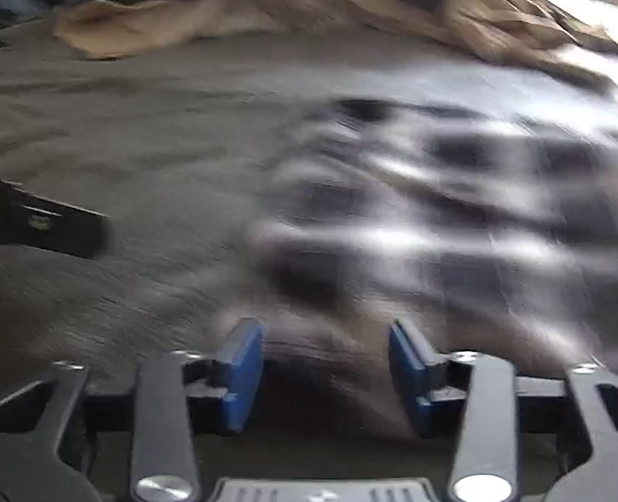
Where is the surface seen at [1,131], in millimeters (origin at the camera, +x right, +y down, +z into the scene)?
(-257, -96, 393)

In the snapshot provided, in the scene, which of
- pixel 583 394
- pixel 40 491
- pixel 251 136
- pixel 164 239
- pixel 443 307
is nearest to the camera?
pixel 40 491

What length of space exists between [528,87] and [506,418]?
532mm

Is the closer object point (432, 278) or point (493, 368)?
point (493, 368)

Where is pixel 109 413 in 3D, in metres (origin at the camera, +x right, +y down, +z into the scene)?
(-0.034, 0.028, 0.086)

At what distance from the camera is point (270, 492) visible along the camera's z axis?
2.46 inches

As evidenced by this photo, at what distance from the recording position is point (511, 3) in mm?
689

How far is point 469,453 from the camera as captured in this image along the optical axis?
69mm

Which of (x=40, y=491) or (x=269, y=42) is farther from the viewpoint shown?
(x=269, y=42)

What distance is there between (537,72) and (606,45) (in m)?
0.234

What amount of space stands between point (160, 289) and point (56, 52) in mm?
472

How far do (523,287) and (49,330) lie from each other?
0.204 metres

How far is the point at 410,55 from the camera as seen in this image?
593mm

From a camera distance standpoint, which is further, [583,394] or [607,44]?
[607,44]

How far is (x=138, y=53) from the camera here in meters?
0.568

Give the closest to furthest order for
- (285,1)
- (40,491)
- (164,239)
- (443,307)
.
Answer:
1. (40,491)
2. (443,307)
3. (164,239)
4. (285,1)

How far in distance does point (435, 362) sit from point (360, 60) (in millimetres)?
519

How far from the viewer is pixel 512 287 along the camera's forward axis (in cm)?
20.9

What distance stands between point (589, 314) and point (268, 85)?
0.371 metres

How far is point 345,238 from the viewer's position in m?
0.239

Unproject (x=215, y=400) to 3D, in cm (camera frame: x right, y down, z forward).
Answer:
(-1.7, 2.7, 9.2)

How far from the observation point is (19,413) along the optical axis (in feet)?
0.256

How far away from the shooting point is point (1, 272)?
0.250 m
